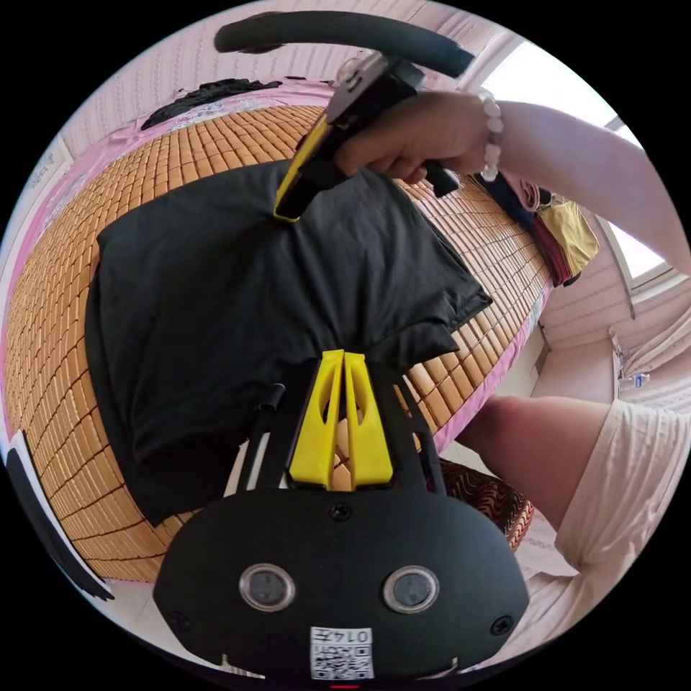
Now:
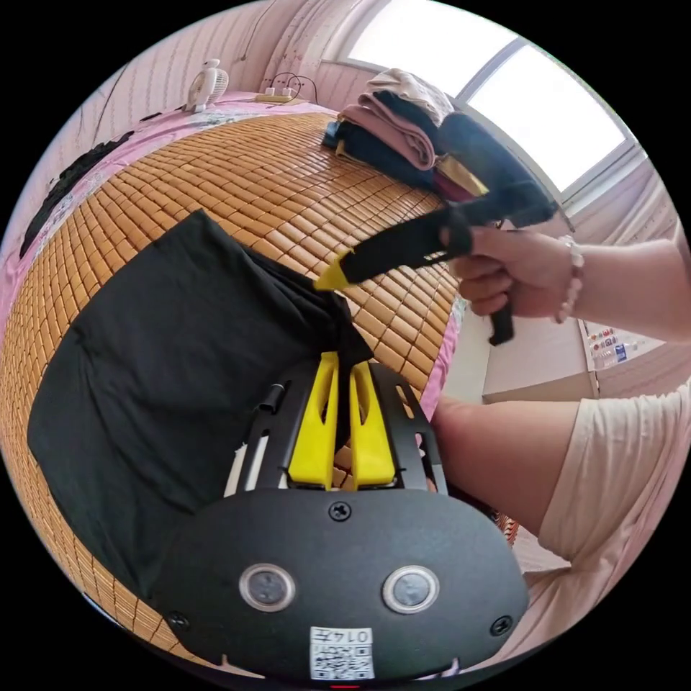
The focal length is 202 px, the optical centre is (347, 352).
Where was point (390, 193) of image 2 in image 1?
[497, 218]
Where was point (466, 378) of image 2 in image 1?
hidden
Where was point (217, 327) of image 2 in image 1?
[385, 230]
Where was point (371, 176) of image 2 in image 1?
[487, 199]
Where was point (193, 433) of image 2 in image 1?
[344, 280]
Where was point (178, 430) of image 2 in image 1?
[331, 272]
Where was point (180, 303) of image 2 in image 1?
[358, 203]
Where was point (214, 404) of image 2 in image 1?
[371, 271]
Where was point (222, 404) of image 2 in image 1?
[377, 274]
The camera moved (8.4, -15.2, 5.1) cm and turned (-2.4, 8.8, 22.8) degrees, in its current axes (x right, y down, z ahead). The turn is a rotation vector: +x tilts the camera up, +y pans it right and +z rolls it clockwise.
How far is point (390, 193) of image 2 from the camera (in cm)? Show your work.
Same point in image 1: (497, 218)
Lens distortion: too large to triangulate
Depth: about 40.1 cm
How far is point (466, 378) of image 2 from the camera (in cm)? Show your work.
Same point in image 1: hidden, so can't triangulate
Depth: about 121.7 cm
